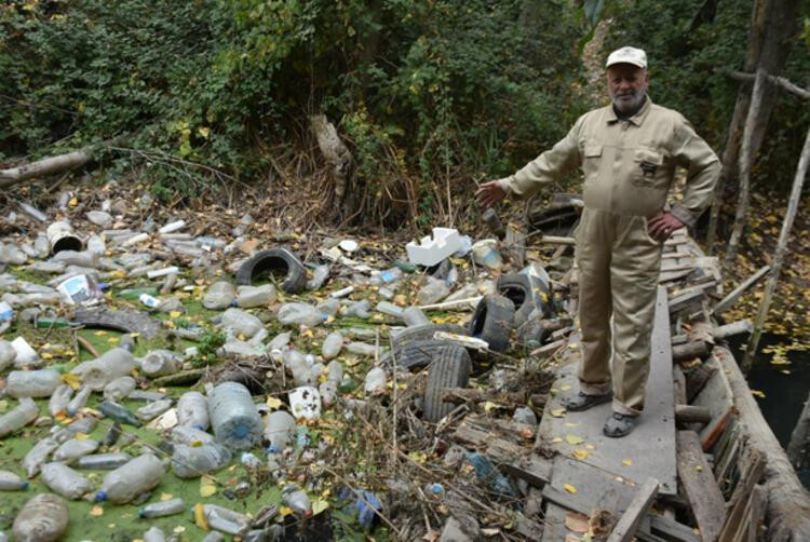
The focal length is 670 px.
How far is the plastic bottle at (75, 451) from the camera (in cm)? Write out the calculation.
Endpoints: (52, 460), (98, 441)
Real size ≈ 26.8 cm
Size in the image = √((98 - 52)² + (460 - 441)²) = 50 px
Depth = focal length · real size / size in the image = 670 · 26.8 / 50 = 359.1 cm
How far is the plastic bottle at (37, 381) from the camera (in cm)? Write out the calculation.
Endpoints: (5, 385), (61, 383)
Real size ≈ 35.2 cm
Size in the image = √((61 - 5)² + (385 - 383)²) = 56 px
Depth = focal length · real size / size in the image = 670 · 35.2 / 56 = 421.1 cm
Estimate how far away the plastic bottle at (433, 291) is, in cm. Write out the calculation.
Endpoints: (417, 292), (450, 292)
Real size ≈ 30.9 cm
Size in the image = 450 - 417 = 33 px
Depth = focal length · real size / size in the image = 670 · 30.9 / 33 = 627.4 cm
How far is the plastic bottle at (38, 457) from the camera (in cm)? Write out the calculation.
Endpoints: (55, 439), (26, 476)
Real size ≈ 25.2 cm
Size in the image = √((55 - 26)² + (476 - 439)²) = 47 px
Depth = focal length · real size / size in the image = 670 · 25.2 / 47 = 359.2 cm
